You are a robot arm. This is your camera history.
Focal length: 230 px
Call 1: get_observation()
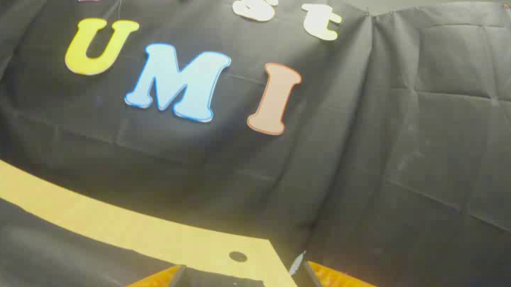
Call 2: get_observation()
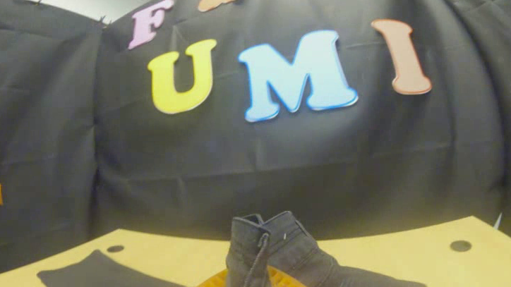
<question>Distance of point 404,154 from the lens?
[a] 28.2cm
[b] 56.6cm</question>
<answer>b</answer>
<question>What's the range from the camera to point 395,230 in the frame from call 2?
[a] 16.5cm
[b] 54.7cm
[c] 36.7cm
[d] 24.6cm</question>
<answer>b</answer>
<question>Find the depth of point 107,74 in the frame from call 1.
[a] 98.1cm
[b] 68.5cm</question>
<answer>b</answer>
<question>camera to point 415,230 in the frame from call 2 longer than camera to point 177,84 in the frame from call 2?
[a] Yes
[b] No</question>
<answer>b</answer>
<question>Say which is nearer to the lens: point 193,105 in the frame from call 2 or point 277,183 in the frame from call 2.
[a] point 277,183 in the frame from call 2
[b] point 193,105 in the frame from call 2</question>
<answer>a</answer>
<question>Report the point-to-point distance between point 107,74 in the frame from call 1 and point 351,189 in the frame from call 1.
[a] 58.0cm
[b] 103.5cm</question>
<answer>b</answer>
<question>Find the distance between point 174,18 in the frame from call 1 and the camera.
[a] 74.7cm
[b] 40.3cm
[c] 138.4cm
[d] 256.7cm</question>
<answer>a</answer>
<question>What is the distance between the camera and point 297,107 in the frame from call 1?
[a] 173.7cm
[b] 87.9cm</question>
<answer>b</answer>
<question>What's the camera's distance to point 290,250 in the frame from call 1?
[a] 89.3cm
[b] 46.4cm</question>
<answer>a</answer>
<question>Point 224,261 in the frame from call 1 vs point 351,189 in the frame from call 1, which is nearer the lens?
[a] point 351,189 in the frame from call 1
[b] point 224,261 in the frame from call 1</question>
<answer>b</answer>
